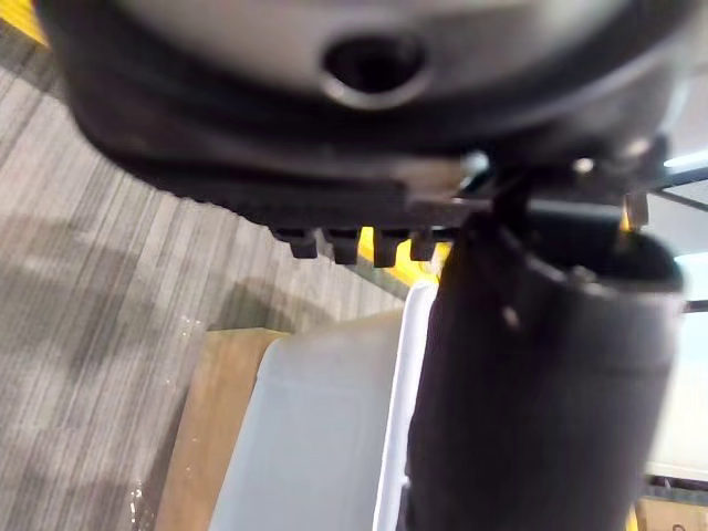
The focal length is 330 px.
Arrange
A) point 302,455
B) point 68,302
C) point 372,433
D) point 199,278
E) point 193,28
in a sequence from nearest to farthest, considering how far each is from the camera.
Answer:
point 193,28 < point 372,433 < point 302,455 < point 68,302 < point 199,278

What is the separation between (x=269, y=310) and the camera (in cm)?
86.6

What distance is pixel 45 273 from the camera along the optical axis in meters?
0.529

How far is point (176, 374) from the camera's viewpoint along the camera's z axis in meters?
0.667

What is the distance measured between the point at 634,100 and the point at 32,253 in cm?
74.3

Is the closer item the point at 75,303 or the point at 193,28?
the point at 193,28

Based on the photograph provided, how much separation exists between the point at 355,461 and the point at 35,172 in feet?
2.210

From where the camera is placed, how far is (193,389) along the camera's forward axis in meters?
0.690

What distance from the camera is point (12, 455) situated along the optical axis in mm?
469

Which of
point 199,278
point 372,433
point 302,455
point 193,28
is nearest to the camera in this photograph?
point 193,28

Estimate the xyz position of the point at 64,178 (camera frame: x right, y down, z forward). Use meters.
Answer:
(-0.521, -0.180, 0.562)

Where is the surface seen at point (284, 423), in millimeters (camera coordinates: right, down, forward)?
(-124, 207, 489)

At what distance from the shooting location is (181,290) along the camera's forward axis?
0.695m

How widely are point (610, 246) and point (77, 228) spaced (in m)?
0.754

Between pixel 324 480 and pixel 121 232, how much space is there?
22.60 inches

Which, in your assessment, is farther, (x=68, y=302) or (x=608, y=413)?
(x=68, y=302)

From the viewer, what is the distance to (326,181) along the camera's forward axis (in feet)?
0.163

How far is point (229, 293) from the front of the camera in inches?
30.70

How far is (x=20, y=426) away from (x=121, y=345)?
0.171 m

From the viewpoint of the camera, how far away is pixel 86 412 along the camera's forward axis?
1.802 ft

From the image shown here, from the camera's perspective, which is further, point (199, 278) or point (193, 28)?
point (199, 278)

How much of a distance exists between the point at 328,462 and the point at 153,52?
44.1 cm

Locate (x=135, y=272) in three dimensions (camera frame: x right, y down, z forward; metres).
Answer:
(-0.445, -0.020, 0.632)
